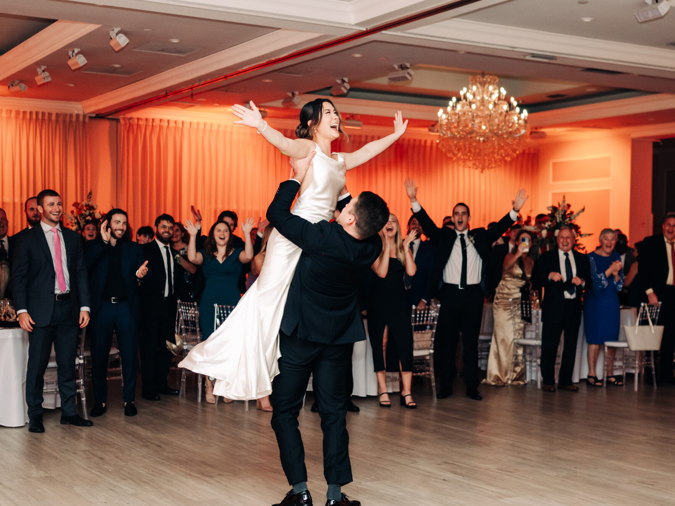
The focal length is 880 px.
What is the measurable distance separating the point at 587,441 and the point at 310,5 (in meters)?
4.17

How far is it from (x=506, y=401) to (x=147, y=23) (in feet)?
15.8

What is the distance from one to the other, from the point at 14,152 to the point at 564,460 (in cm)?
924

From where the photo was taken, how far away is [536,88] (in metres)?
13.5

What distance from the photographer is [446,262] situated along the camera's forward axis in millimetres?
8523

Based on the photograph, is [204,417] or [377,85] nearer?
[204,417]

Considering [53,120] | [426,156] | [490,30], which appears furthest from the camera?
[426,156]

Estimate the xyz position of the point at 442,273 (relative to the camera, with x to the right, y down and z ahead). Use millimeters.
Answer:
(1023, 198, 8633)

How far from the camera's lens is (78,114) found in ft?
42.1

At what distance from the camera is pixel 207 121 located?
556 inches

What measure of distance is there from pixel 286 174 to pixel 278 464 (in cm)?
943

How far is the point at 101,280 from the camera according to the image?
7413mm

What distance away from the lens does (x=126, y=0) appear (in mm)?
6791

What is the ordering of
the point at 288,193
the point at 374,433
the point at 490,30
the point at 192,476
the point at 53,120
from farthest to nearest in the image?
the point at 53,120, the point at 490,30, the point at 374,433, the point at 192,476, the point at 288,193

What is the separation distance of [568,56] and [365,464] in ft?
16.1

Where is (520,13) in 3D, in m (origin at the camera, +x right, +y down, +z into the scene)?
(1.60, -2.09, 7.74)

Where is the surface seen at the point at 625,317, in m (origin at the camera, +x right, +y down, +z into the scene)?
(3.15, 0.70, 9.79)

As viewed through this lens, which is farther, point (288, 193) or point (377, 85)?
point (377, 85)

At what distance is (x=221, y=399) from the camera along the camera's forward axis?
26.9 ft

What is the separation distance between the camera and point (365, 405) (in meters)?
8.02

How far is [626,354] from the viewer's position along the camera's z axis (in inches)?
402

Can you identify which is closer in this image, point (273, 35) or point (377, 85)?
point (273, 35)

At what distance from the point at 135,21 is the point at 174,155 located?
609 centimetres
